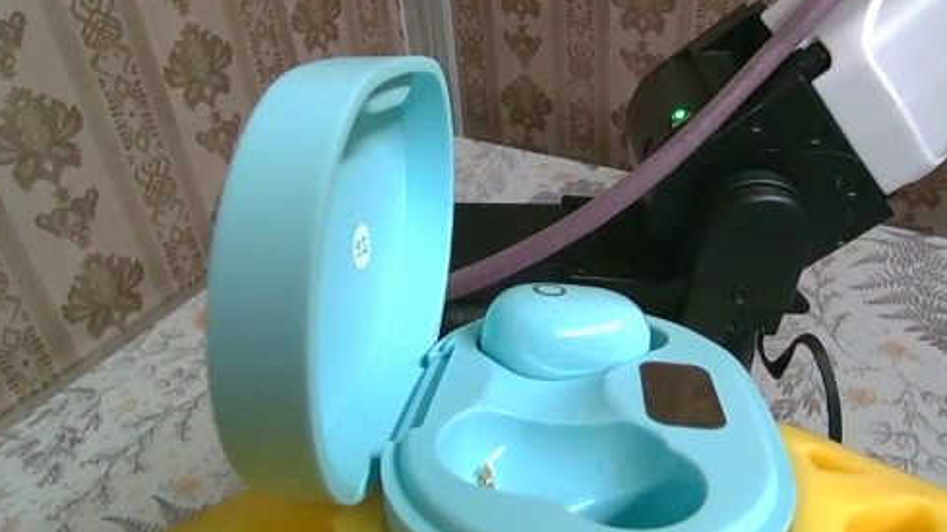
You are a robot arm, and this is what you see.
Longest side of the earbud — how long? Answer: Around 2.0 cm
Checking: how far is the earbud from my camera right now? Answer: Around 8.5 cm
Distance from the charging case @ column 574, row 457 to the earbud @ column 549, row 331? Answer: Around 1.6 cm
